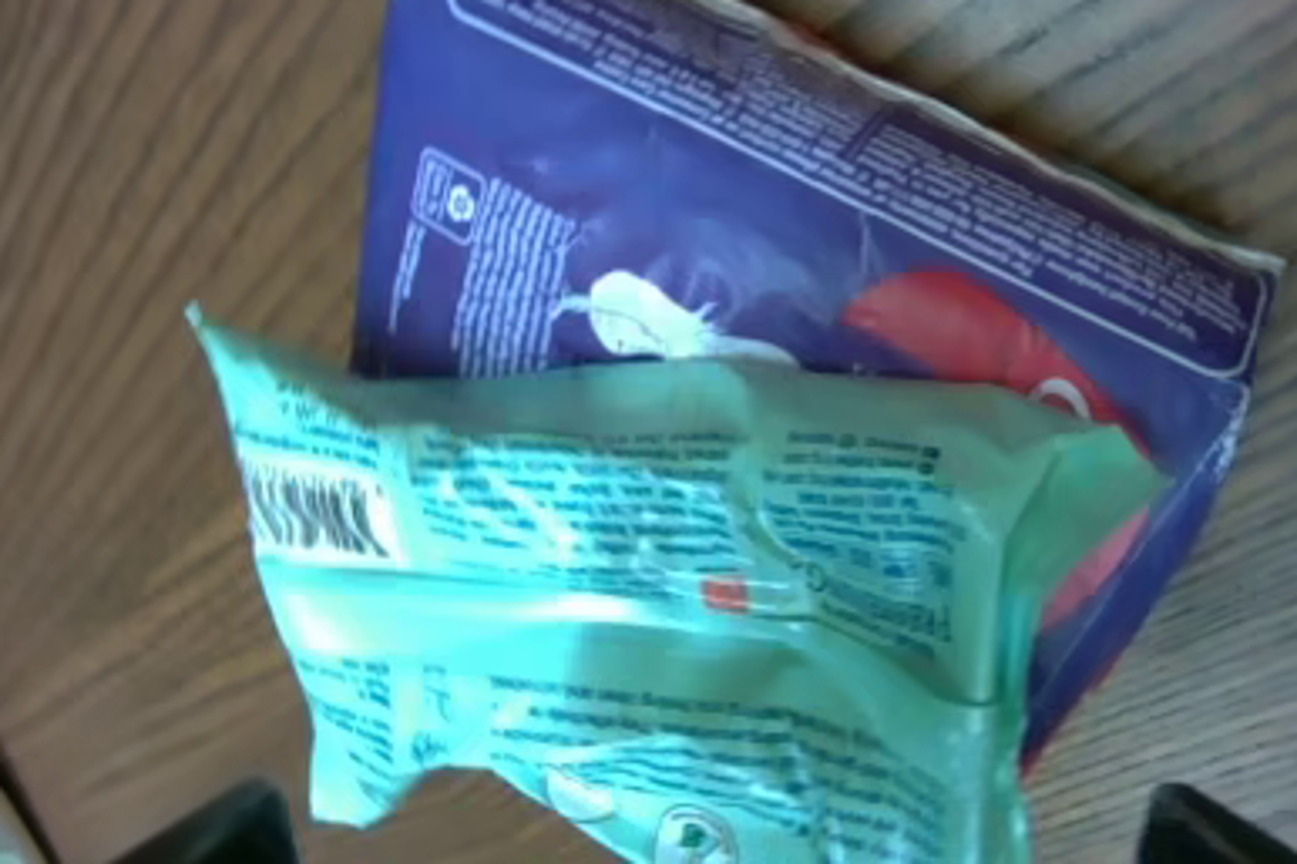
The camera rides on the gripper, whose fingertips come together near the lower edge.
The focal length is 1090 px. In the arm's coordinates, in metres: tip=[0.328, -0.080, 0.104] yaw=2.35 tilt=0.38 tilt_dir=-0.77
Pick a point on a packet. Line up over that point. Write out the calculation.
Packet: pixel (656, 583)
Going straight down, the gripper lands at: (822, 631)
Error right in the image ≈ -0.021 m
Error up in the image ≈ 0.002 m
Image right, in the arm's axes = (cos(yaw), sin(yaw)) = (cos(2.35), sin(2.35)) = (-0.703, 0.711)
Image up, in the arm's axes = (-sin(yaw), cos(yaw)) = (-0.711, -0.703)
Move = error right · image right + error up · image up = -0.021 · (-0.703, 0.711) + 0.002 · (-0.711, -0.703) = (0.013, -0.016) m
New position = tip + move = (0.328, -0.080) + (0.013, -0.016) = (0.341, -0.096) m
Length of the move = √(0.013² + (-0.016)²) = 0.021 m
Lined up before the move (within 0.02 m)? 0.021 ≥ 0.02, so no
